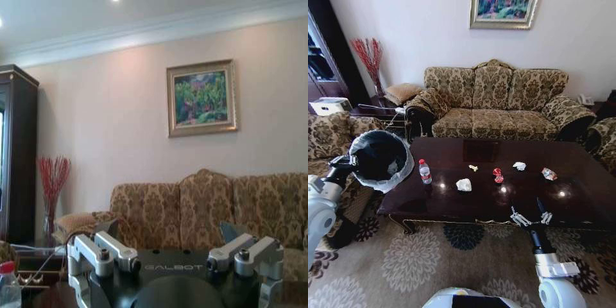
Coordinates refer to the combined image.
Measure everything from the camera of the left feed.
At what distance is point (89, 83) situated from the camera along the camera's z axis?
277.1 centimetres

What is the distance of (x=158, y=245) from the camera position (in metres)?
2.01

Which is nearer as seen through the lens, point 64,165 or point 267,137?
point 267,137

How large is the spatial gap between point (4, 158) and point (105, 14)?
68.57 inches

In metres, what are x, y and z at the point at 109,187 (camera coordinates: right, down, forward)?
(-0.548, 0.303, 2.566)

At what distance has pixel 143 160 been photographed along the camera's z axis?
253.6cm

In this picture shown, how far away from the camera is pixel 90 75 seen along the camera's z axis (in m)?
2.78

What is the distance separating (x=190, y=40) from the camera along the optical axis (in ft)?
8.52

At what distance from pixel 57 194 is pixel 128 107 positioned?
3.899 feet

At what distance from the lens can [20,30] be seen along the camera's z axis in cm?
273.2

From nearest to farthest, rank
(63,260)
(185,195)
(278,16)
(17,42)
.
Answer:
(63,260)
(185,195)
(278,16)
(17,42)

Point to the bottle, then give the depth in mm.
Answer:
(6, 290), 551 mm

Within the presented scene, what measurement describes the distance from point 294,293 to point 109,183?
2.06m

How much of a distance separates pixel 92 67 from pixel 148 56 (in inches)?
29.90

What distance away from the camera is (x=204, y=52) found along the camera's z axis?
2.54 meters

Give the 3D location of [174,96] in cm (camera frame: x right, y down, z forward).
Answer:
(24.7, -52.5, 253.6)

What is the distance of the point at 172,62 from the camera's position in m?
2.60

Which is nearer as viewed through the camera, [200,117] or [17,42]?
[200,117]
